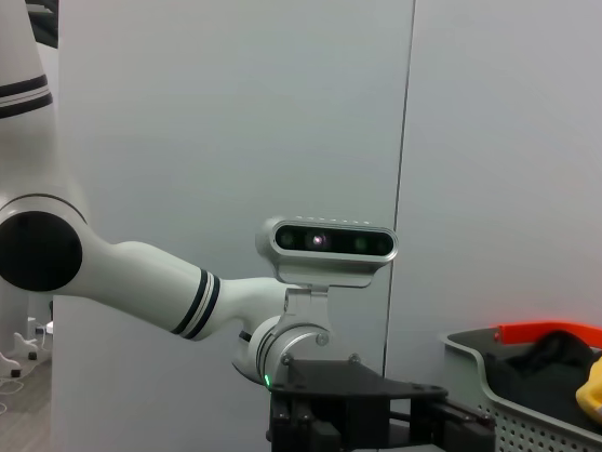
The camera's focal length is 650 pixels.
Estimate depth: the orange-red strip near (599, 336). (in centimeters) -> Around 77.6 centimeters
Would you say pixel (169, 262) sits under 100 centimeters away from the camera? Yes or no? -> Yes
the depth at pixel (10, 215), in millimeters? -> Around 425 millimeters
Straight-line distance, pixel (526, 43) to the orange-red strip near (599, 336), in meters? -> Around 0.360 meters
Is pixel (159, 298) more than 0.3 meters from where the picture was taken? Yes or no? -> Yes
